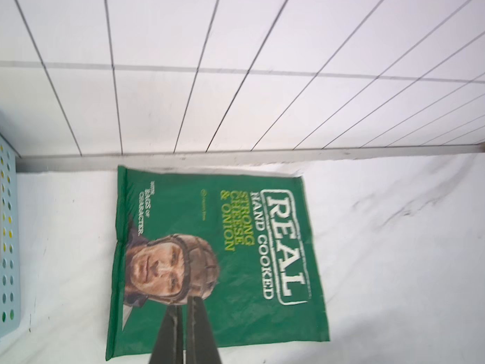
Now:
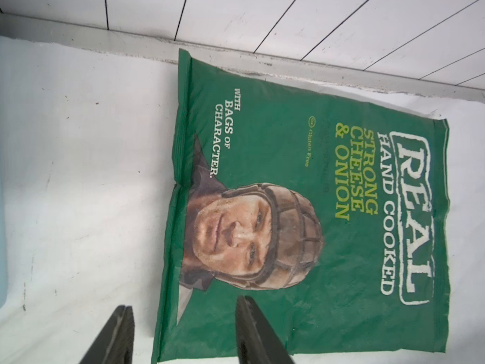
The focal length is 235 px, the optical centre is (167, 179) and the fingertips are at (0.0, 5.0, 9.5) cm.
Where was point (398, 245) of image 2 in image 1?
[272, 263]
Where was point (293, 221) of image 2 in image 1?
[198, 256]
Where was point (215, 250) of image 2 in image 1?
[146, 280]
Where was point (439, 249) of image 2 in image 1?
[310, 263]
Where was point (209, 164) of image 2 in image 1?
[137, 227]
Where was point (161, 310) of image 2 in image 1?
[111, 321]
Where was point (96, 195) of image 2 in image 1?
[73, 255]
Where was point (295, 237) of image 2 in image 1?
[200, 266]
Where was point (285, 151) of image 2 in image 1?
[187, 213]
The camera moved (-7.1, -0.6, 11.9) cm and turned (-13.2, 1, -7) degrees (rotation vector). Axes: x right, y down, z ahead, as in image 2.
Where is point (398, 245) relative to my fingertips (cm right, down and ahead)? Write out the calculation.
Same point in image 1: (272, 263)
Lens distortion: small
With the camera's turn undone = (272, 263) rotated by (13.2, -1, 7) degrees = (254, 216)
Disparity in x = 254 - 398 = -144 px
Pixels from centre = 254 - 167 = 87 px
Depth = (focal length * move right - pixels from centre * move ahead) / disparity = (235 * (-7.1) - 87 * 11.9) / (-144) = (-1668.5 - 1035.3) / (-144) = -2703.8 / (-144) = 18.8 cm
Right of the camera: about 18.5 cm
Down from the camera: about 4.9 cm
From the fingertips = (right, down, depth) - fingertips = (18.5, 4.9, 18.8) - (0.0, 5.0, 9.5) = (18.5, -0.1, 9.3) cm
Between the fingers? no
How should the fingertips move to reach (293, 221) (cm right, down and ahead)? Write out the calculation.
Same point in image 1: (198, 256)
Lens distortion: small
With the camera's turn undone = (198, 256) rotated by (13.2, -1, 7) degrees = (187, 202)
Disparity in x = 187 - 293 = -106 px
Pixels from centre = 187 - 167 = 20 px
Depth = (focal length * move right - pixels from centre * move ahead) / disparity = (235 * (-7.1) - 20 * 11.9) / (-106) = (-1668.5 - 238) / (-106) = -1906.5 / (-106) = 18.0 cm
Right of the camera: about 9.6 cm
Down from the camera: about 3.0 cm
From the fingertips = (right, down, depth) - fingertips = (9.6, 3.0, 18.0) - (0.0, 5.0, 9.5) = (9.6, -2.0, 8.5) cm
Between the fingers? no
